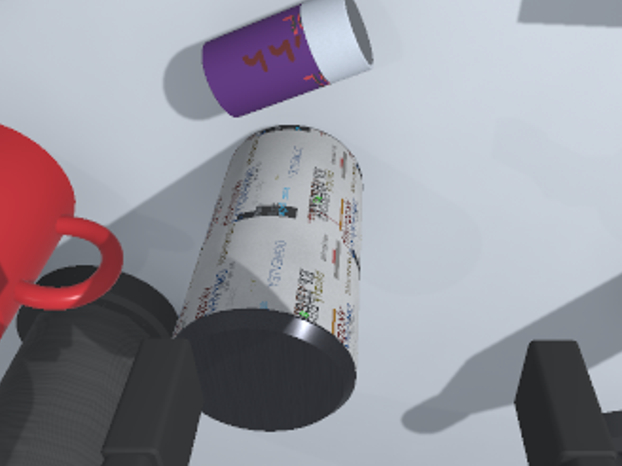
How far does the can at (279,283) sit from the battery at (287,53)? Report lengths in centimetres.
The actual distance between the battery at (287,53) and the can at (279,283) is close to 8.8 centimetres.
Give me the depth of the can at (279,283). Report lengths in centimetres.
In camera coordinates, the can at (279,283) has a depth of 21.0 centimetres.
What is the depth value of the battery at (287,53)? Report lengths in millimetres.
The estimated depth of the battery at (287,53) from the camera is 234 millimetres.
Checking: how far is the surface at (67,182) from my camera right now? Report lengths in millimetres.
The surface at (67,182) has a depth from the camera of 322 millimetres.
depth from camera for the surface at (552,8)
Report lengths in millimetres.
The surface at (552,8) has a depth from the camera of 244 millimetres.
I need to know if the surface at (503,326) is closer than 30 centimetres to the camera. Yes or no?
No
